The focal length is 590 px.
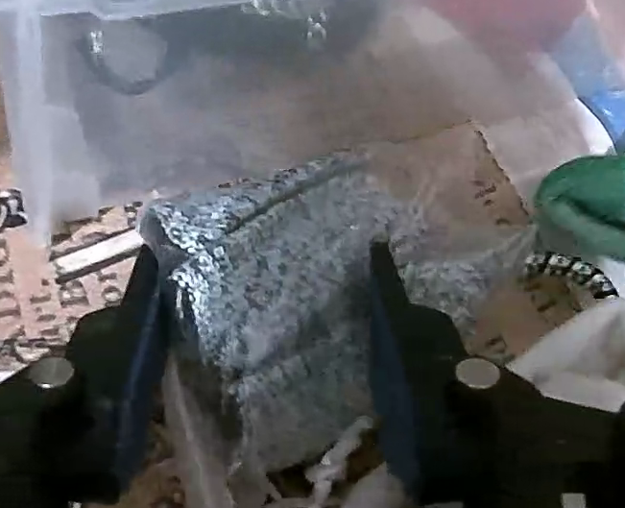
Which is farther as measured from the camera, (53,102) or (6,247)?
(6,247)

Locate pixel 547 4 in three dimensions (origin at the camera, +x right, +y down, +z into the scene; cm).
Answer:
(6.1, -6.0, 13.1)

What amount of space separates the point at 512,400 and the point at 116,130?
0.084m

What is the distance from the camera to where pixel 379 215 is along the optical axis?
0.133m

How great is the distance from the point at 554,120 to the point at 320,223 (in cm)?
12.5

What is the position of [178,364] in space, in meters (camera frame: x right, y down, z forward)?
(-0.026, 0.022, 0.113)

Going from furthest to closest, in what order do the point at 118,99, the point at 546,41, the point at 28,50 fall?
the point at 546,41
the point at 118,99
the point at 28,50

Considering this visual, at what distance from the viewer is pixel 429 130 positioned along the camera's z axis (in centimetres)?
17.9

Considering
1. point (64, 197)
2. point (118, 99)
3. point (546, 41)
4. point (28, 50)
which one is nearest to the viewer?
point (28, 50)

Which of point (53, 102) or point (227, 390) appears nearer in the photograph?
point (53, 102)

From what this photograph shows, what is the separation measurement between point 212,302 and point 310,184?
3.6 centimetres

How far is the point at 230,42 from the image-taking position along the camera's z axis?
94 millimetres

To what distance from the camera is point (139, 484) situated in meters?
0.115

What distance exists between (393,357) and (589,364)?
42 mm

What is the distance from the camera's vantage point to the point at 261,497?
0.383ft

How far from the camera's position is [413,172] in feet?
0.565

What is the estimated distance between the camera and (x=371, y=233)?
5.11 inches

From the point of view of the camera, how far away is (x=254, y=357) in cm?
11.2

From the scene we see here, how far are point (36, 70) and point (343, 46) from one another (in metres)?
0.060

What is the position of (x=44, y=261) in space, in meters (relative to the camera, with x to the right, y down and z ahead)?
(-0.063, 0.004, 0.131)

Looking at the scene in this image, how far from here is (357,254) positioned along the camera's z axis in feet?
0.415

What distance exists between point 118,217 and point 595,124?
179 millimetres

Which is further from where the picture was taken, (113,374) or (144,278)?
(144,278)
